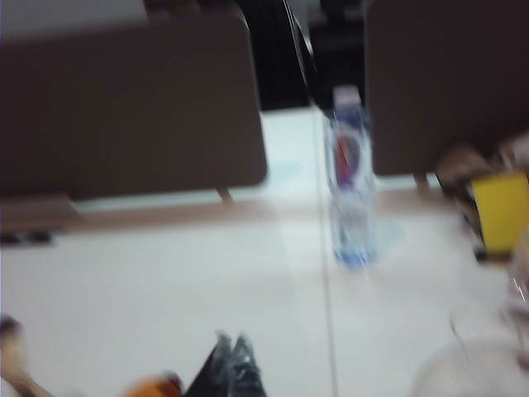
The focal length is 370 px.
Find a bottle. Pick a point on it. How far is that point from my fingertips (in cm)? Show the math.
Where the fingertips would meet: at (234, 343), depth ≈ 9.6 cm
Bottle: at (350, 169), depth ≈ 48.2 cm
Ahead = object depth − fingertip depth = 48.2 − 9.6 = 38.6 cm
Right of the fingertips ≈ 11.2 cm
Down from the fingertips ≈ -7.3 cm
Total distance = √(ahead² + right² + down²) = √(38.6² + 11.2² + (-7.3)²) = 40.8 cm
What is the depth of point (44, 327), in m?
0.512
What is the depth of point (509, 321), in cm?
42.3
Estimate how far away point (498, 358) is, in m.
0.382
